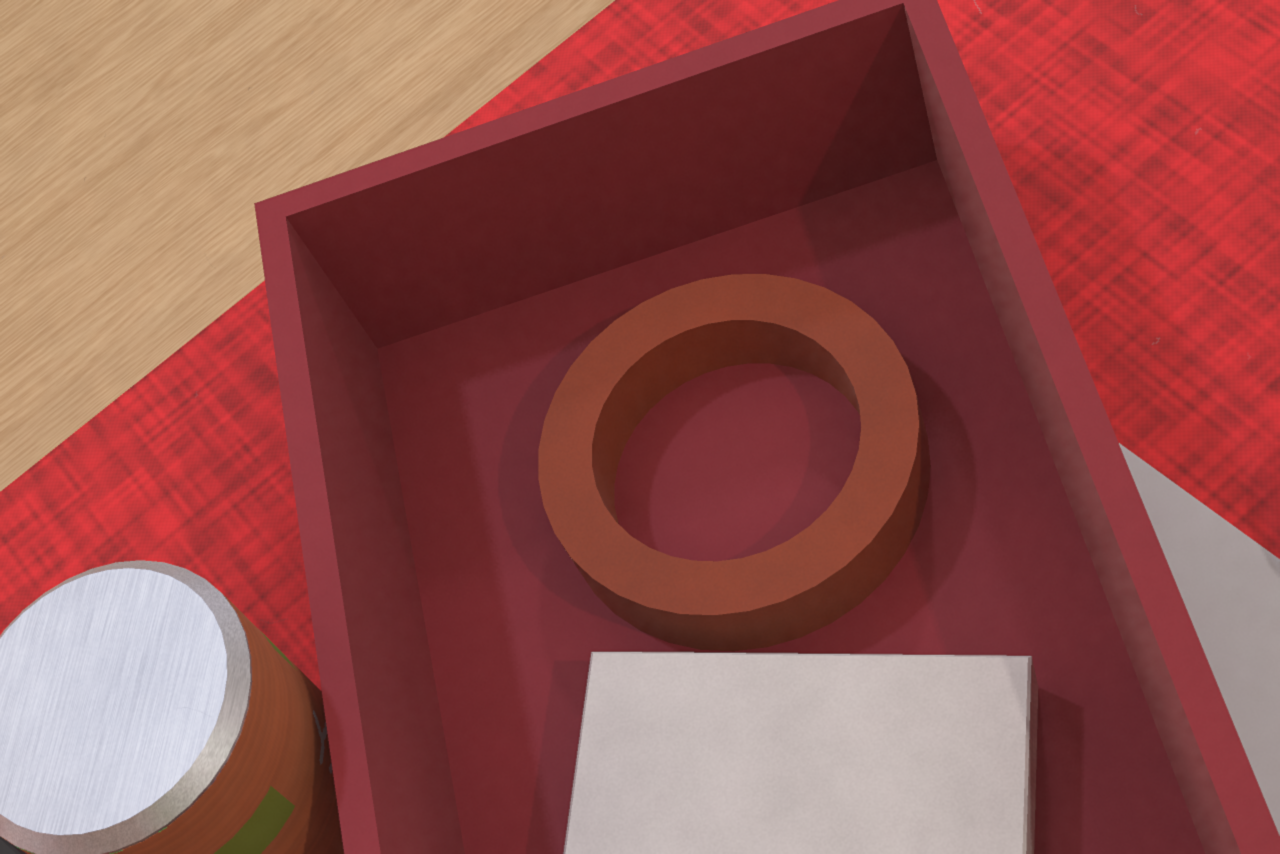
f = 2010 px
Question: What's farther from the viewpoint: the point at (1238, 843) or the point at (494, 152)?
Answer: The farther one is the point at (494, 152).

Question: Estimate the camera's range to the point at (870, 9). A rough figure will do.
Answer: I'd say 0.55 meters.

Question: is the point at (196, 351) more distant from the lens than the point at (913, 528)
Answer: yes

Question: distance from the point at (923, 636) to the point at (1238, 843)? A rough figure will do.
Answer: It comes to 0.13 meters.

